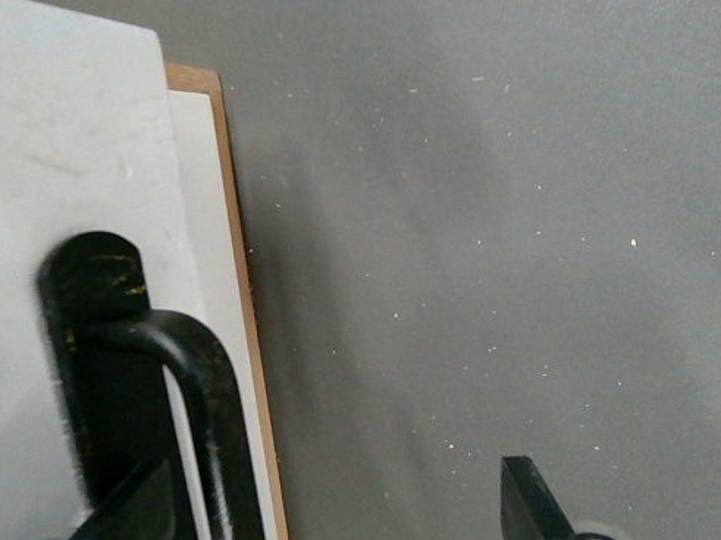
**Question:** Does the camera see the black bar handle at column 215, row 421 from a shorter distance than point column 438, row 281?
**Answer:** yes

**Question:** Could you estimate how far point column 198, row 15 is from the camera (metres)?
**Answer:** It's 0.293 metres away.

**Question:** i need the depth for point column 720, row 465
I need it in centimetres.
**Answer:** Roughly 23.6 centimetres from the viewpoint.

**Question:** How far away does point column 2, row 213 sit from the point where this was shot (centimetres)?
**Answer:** Close to 11.2 centimetres.

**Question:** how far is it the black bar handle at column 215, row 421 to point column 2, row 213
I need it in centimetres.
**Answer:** Roughly 5.8 centimetres.

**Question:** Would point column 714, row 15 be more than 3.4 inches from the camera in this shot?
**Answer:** yes

